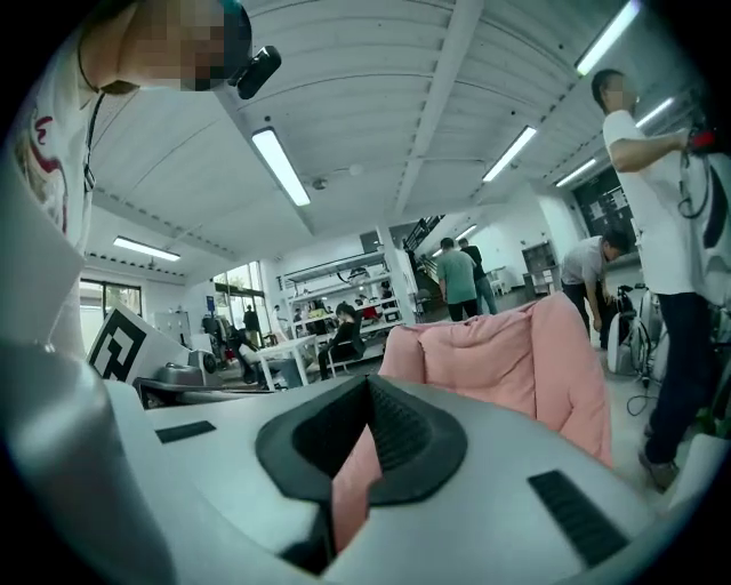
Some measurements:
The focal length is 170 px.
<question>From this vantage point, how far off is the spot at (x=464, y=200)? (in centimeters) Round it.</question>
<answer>359</answer>
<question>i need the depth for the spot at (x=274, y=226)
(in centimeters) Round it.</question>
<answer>295</answer>
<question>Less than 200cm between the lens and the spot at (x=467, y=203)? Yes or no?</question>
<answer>no</answer>
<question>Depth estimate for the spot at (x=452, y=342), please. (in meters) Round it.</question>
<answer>0.52</answer>
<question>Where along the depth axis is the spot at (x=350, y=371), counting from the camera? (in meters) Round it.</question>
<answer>2.63</answer>
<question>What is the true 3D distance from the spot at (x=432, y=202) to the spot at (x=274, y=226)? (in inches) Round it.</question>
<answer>138</answer>
